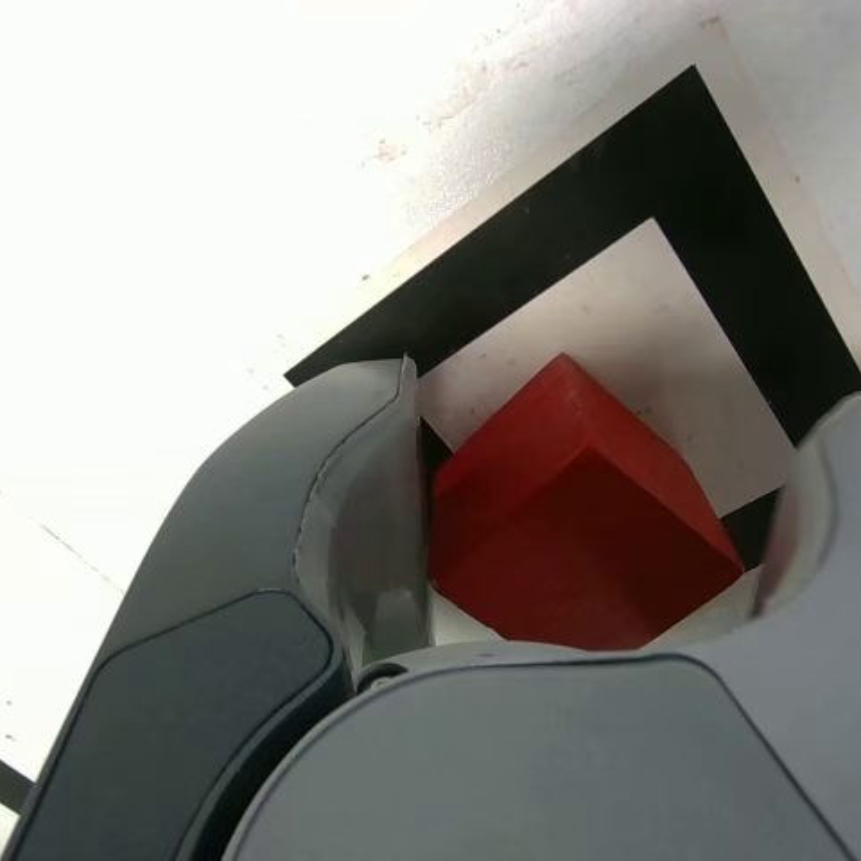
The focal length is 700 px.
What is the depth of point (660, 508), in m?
0.115
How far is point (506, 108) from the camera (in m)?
0.124
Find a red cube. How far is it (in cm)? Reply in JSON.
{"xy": [580, 537], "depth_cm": 11.9}
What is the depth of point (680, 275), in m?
0.136
